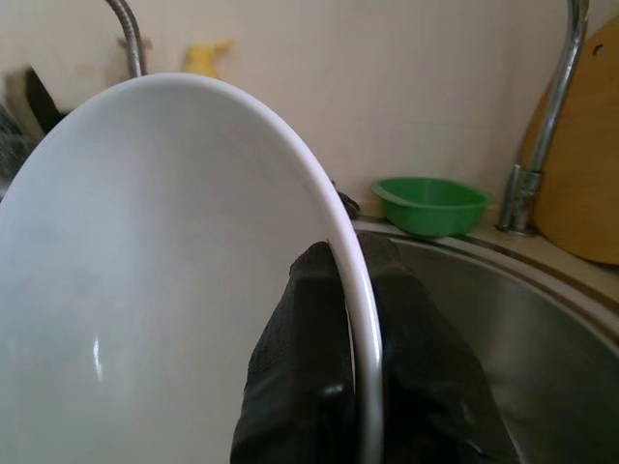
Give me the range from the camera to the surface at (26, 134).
420 millimetres.

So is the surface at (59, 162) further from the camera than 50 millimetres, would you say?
Yep.

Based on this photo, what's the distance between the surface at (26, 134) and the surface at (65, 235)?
370 millimetres or so.

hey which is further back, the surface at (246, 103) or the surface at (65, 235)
The more distant is the surface at (65, 235).

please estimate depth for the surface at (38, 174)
I'd estimate 126 millimetres.

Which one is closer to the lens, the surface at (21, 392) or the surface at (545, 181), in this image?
The surface at (21, 392), by the look of it.

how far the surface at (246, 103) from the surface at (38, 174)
Around 85 millimetres, point to point.

